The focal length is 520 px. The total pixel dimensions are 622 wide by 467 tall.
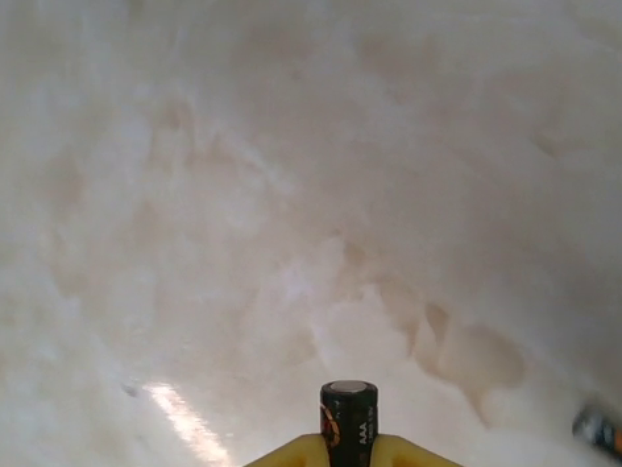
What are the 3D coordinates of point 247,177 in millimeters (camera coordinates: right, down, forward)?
(-24, -21, 205)

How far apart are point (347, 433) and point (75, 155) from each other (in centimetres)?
19.2

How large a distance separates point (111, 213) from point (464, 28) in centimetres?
15.6

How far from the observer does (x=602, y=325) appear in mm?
160

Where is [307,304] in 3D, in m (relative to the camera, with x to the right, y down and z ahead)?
(-0.001, 0.026, 0.189)

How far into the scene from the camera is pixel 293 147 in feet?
0.661

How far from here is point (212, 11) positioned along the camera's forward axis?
223mm

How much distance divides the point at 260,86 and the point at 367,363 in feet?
0.377

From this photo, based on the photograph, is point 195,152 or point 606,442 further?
point 195,152

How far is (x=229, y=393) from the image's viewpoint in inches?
7.52

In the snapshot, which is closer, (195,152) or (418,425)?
(418,425)

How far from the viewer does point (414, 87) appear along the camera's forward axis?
0.631 ft

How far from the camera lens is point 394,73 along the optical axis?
0.196 metres

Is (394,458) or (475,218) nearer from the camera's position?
(394,458)

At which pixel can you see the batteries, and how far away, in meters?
(349, 412), 0.084 meters

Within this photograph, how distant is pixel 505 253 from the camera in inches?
6.80

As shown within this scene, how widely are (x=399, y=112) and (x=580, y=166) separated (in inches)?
2.58

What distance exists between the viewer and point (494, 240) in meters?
0.175
